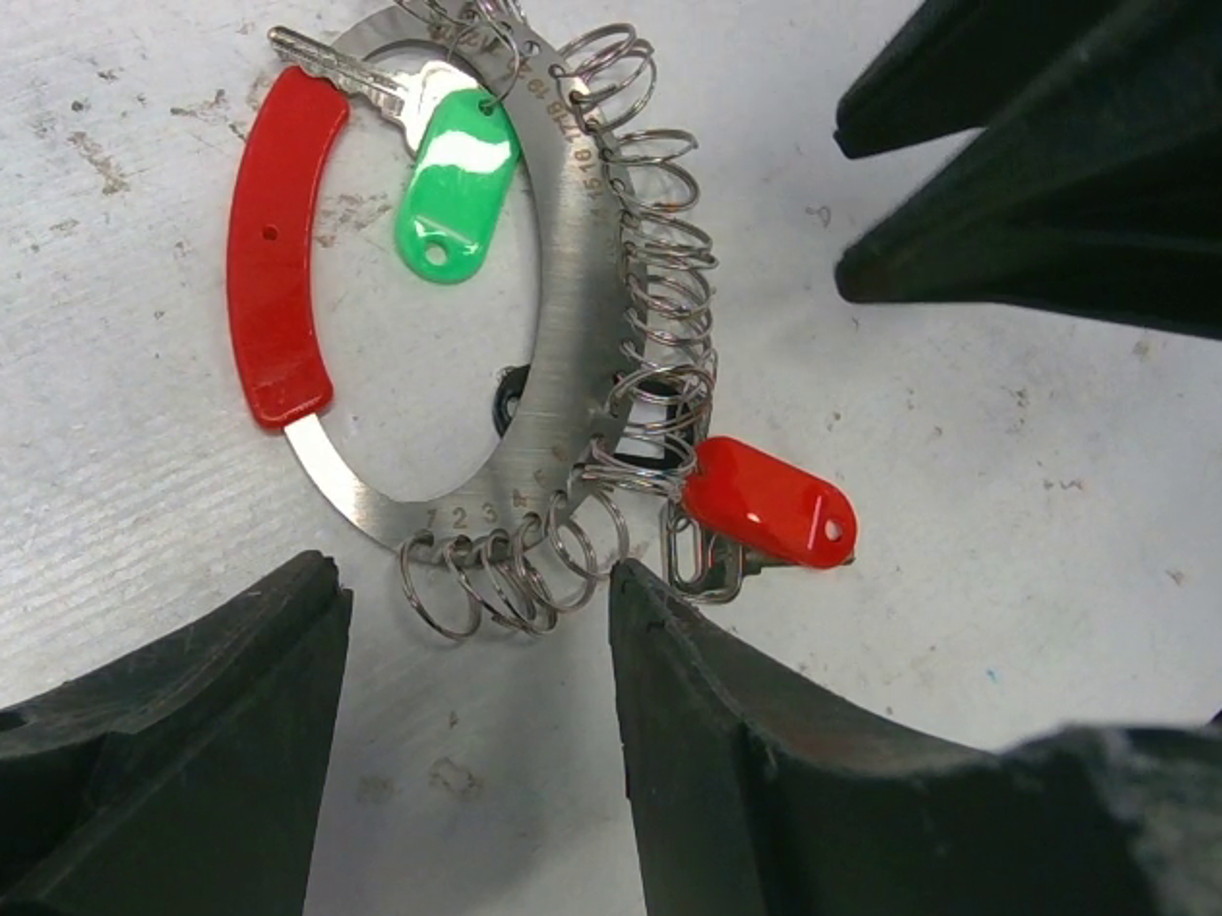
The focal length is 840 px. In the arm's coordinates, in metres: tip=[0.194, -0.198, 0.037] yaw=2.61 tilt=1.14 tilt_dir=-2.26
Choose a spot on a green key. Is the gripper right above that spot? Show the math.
Green key: at (467, 146)
Where the gripper would land: (433, 585)
Gap right in the image ≈ 0.003 m
Gap up in the image ≈ 0.101 m
Image right, in the arm's axes = (cos(yaw), sin(yaw)) = (cos(2.61), sin(2.61)) = (-0.862, 0.507)
Image up, in the arm's axes = (-sin(yaw), cos(yaw)) = (-0.507, -0.862)
Move = gap right × image right + gap up × image up = 0.003 × (-0.862, 0.507) + 0.101 × (-0.507, -0.862) = (-0.054, -0.086) m
New position = tip + move = (0.194, -0.198) + (-0.054, -0.086) = (0.140, -0.284) m
Distance to move = √((-0.054)² + (-0.086)²) = 0.102 m
Lined up (within 0.02 m)? 0.102 ≥ 0.02, so no
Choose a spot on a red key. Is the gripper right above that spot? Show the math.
Red key: at (754, 498)
Where the gripper would land: (433, 585)
Gap right in the image ≈ 0.073 m
Gap up in the image ≈ 0.022 m
Image right, in the arm's axes = (cos(yaw), sin(yaw)) = (cos(2.61), sin(2.61)) = (-0.862, 0.507)
Image up, in the arm's axes = (-sin(yaw), cos(yaw)) = (-0.507, -0.862)
Move = gap right × image right + gap up × image up = 0.073 × (-0.862, 0.507) + 0.022 × (-0.507, -0.862) = (-0.074, 0.018) m
New position = tip + move = (0.194, -0.198) + (-0.074, 0.018) = (0.120, -0.180) m
Distance to move = √((-0.074)² + 0.018²) = 0.076 m
Lined up (within 0.02 m)? 0.076 ≥ 0.02, so no
